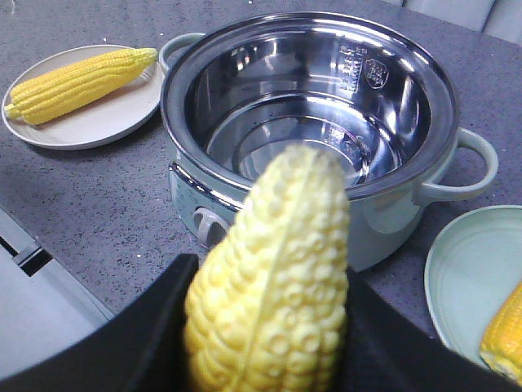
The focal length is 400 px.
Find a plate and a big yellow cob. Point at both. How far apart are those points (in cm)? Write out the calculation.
Plate: at (100, 122), depth ≈ 51.3 cm
Big yellow cob: at (66, 89), depth ≈ 49.5 cm
Offset across the image ≈ 5.1 cm
Depth offset = 51.3 - 49.5 = 1.8 cm
Straight-line distance = sqrt(offset across the image^2 + depth offset^2) = sqrt(5.1^2 + 1.8^2) = 5.4 cm
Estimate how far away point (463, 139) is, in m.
0.352
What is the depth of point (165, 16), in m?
0.694
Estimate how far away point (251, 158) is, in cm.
45.6
